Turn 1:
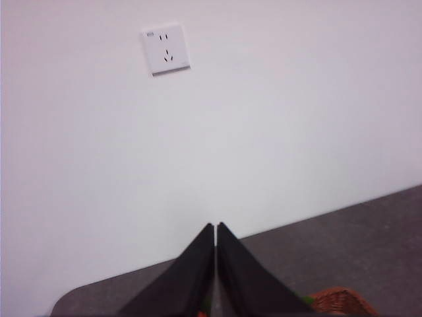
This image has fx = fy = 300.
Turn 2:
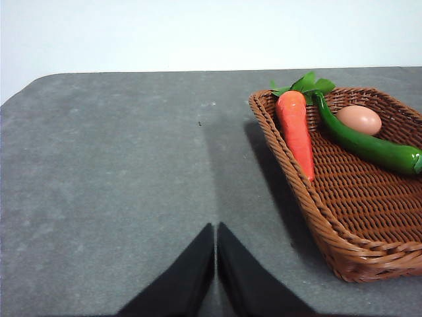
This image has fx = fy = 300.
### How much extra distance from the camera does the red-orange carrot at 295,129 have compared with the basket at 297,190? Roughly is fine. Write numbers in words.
One hundred thirteen millimetres

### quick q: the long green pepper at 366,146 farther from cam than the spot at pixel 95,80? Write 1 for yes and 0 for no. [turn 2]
0

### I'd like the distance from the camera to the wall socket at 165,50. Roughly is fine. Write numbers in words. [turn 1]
Six hundred sixty-eight millimetres

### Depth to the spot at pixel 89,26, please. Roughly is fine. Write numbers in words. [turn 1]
Six hundred twenty-seven millimetres

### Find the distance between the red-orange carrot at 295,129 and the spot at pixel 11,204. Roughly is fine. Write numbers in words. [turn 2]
Three hundred nineteen millimetres

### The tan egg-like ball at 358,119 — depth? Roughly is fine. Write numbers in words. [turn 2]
Three hundred ninety-one millimetres

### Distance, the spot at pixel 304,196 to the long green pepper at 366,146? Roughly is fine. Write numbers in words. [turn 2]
One hundred seventy-one millimetres

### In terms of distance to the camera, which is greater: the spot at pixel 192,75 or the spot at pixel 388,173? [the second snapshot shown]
The spot at pixel 192,75

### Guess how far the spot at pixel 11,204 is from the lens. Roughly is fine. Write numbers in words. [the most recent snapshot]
Three hundred twelve millimetres

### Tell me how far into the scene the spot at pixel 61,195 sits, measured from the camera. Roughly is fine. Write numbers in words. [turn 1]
Six hundred eighty-nine millimetres

